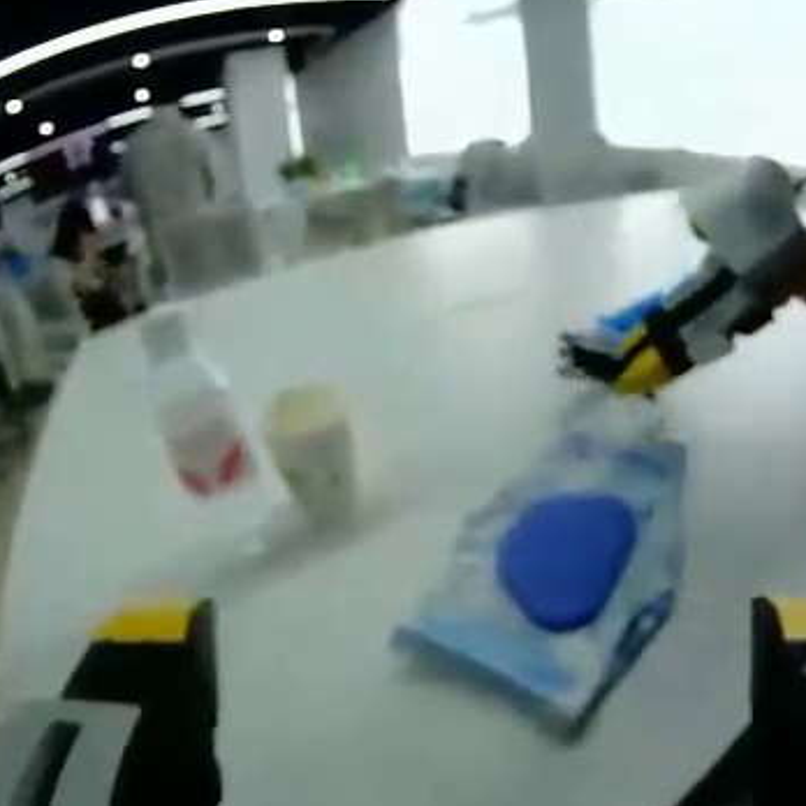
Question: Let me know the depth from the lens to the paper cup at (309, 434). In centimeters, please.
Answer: Roughly 29.8 centimeters.

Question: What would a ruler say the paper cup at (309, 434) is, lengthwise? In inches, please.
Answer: Roughly 4.0 inches.

